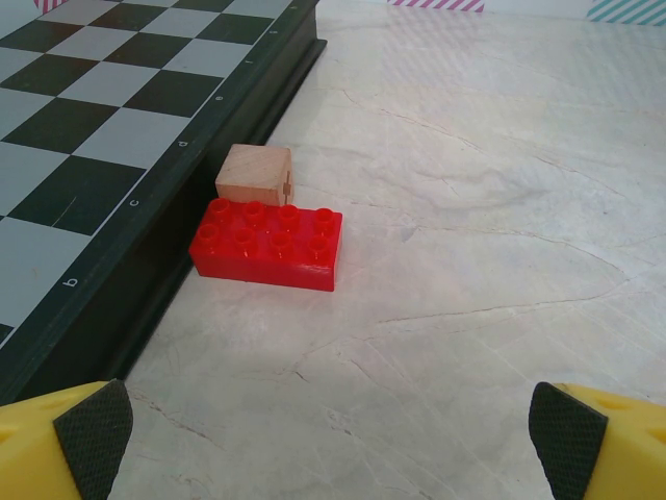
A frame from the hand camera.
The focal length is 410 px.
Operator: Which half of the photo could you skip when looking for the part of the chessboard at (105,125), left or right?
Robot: right
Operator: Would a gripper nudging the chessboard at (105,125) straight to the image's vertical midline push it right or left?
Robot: right
